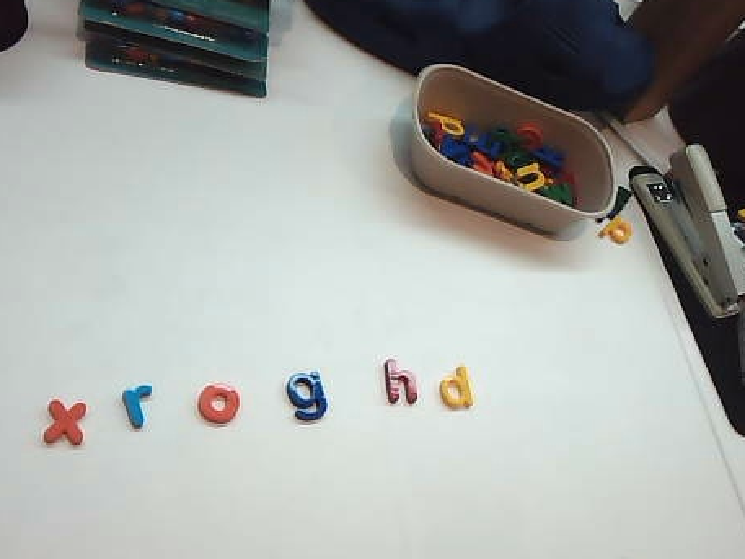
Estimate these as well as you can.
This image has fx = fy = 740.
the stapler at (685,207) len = 15 cm
